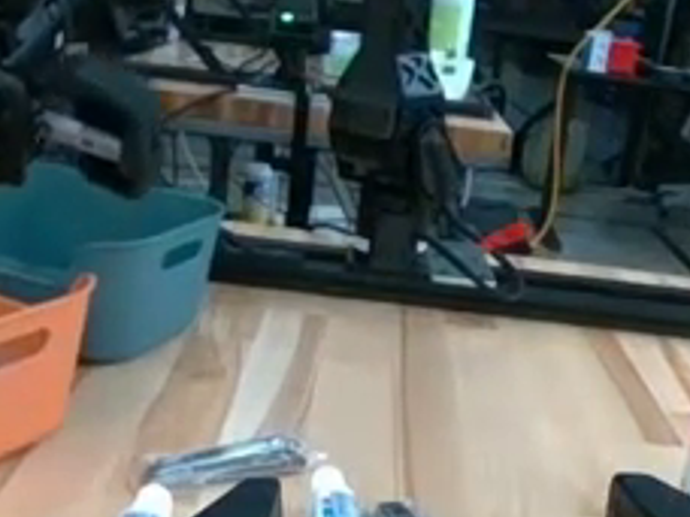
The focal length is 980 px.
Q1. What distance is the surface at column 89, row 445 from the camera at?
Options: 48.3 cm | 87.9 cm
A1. 48.3 cm

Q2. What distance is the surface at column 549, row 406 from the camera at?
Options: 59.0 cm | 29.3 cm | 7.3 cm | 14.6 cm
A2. 59.0 cm

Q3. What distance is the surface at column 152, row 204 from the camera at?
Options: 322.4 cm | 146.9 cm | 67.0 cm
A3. 67.0 cm

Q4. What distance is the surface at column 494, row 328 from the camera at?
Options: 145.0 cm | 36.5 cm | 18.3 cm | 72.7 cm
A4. 72.7 cm

